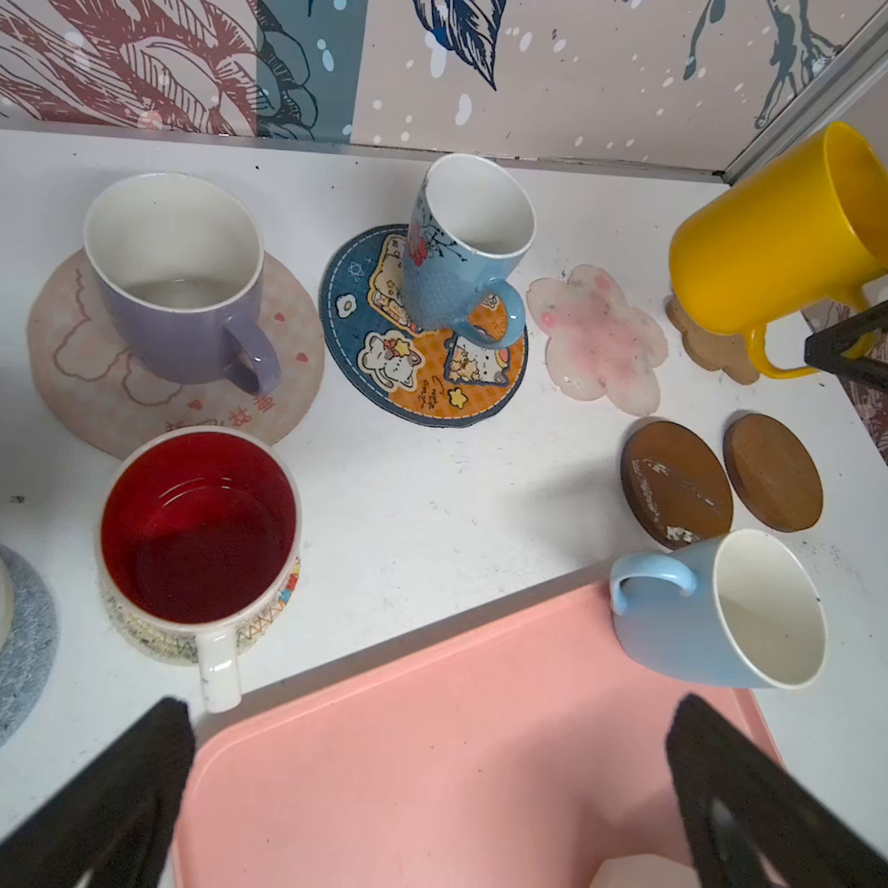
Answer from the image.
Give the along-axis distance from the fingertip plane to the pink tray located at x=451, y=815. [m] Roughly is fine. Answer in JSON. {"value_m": 0.10}
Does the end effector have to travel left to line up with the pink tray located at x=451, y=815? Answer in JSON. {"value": false}
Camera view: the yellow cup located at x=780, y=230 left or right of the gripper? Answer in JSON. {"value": "right"}
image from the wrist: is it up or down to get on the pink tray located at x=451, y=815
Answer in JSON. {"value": "down"}
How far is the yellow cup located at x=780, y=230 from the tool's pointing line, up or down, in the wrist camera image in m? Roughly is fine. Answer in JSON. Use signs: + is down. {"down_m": -0.06}
